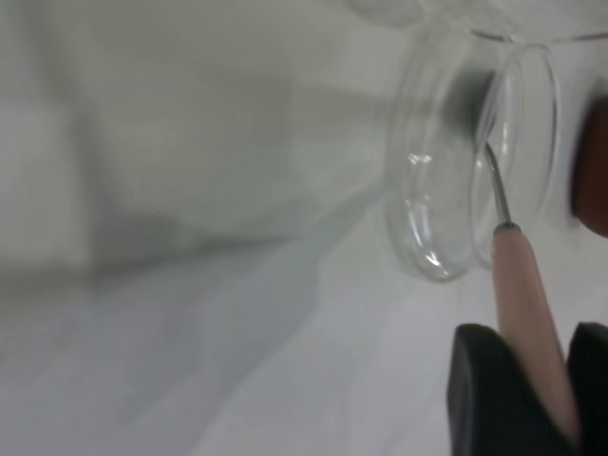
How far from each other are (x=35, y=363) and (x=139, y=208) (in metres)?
0.033

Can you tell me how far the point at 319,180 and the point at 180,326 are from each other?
5.4cm

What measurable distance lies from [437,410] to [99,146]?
0.207 m

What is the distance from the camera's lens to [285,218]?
150mm

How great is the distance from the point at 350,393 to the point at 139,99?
12.6 centimetres

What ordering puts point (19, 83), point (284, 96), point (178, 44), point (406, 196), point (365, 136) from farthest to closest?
point (406, 196)
point (365, 136)
point (284, 96)
point (178, 44)
point (19, 83)

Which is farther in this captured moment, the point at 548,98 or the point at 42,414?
the point at 548,98

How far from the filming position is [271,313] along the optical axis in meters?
0.153

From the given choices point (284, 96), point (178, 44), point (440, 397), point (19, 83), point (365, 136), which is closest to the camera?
point (19, 83)

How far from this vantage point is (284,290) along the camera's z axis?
15.6 cm

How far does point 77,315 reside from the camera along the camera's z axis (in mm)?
108

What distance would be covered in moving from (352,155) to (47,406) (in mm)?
100

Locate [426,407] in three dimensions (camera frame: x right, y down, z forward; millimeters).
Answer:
(49, 74, 250)

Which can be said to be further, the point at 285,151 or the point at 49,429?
the point at 285,151

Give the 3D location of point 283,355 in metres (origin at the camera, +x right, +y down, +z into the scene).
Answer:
(-0.007, 0.034, 0.162)

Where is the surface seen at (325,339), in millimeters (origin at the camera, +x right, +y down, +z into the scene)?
(5, 32, 177)

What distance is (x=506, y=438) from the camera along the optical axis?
0.083 m

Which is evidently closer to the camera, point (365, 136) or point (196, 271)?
point (196, 271)

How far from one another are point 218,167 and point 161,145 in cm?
1.6

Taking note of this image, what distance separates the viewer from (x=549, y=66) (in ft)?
0.911

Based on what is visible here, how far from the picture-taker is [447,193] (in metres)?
0.221

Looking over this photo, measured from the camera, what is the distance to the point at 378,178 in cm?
17.9

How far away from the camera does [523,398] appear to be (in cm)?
9.4
